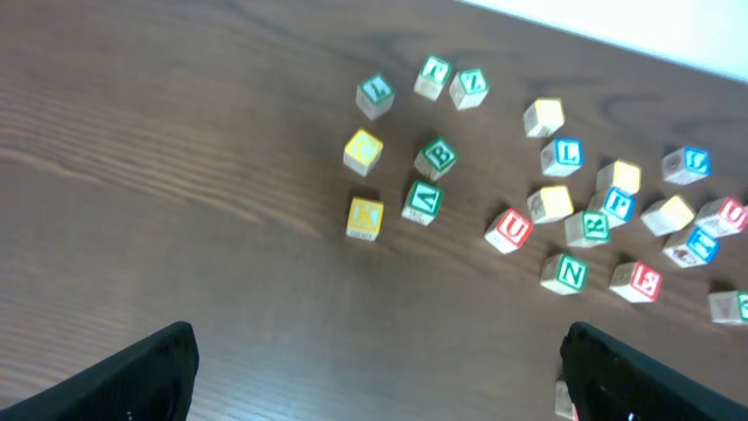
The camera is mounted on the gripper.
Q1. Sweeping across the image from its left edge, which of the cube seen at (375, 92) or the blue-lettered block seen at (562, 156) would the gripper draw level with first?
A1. the cube

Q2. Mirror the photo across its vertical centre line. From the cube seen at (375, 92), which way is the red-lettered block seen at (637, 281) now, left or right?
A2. left

